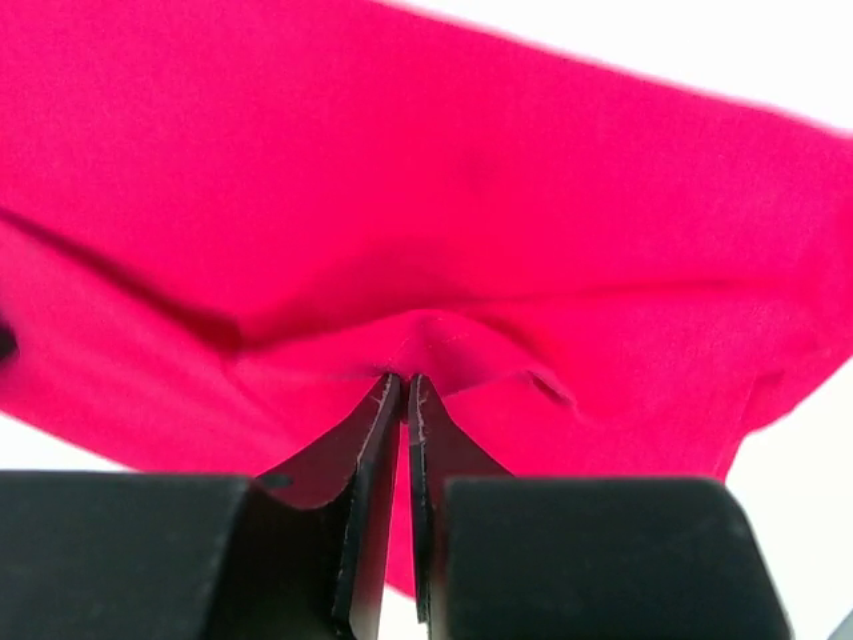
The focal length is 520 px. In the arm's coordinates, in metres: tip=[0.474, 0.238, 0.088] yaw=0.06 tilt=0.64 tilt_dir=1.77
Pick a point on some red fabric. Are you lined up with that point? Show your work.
Red fabric: at (271, 206)
Where the gripper would land, going straight down: (427, 332)
Offset right in the picture ≈ -0.062 m
Offset up in the picture ≈ 0.048 m
Picture right, in the arm's axes = (cos(yaw), sin(yaw)) = (cos(0.06), sin(0.06)) = (0.998, 0.060)
Picture up, in the arm's axes = (-sin(yaw), cos(yaw)) = (-0.060, 0.998)
Move = offset right · picture right + offset up · picture up = -0.062 · (0.998, 0.060) + 0.048 · (-0.060, 0.998) = (-0.065, 0.044) m
New position = tip + move = (0.474, 0.238) + (-0.065, 0.044) = (0.409, 0.282) m
Length of the move = √((-0.065)² + 0.044²) = 0.078 m
Lined up (within 0.02 m)? 0.078 ≥ 0.02, so no
